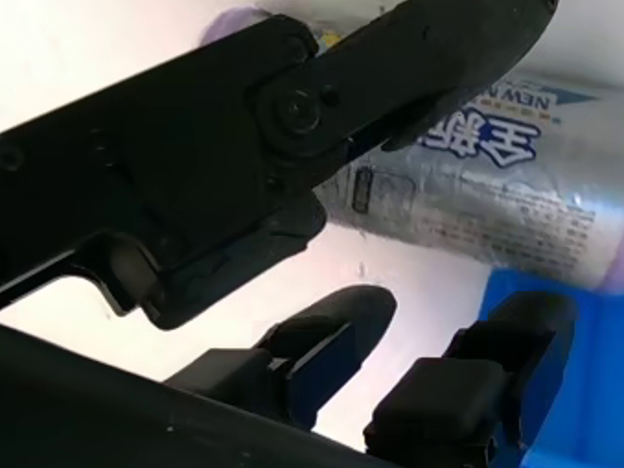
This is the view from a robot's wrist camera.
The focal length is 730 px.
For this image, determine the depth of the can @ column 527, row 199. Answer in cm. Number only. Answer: 16
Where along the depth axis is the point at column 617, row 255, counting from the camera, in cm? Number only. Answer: 16
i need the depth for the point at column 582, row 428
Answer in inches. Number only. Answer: 7
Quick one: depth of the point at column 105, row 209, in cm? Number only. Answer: 8
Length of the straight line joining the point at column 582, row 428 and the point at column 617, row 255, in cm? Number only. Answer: 6
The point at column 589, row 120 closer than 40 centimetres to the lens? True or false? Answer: True.
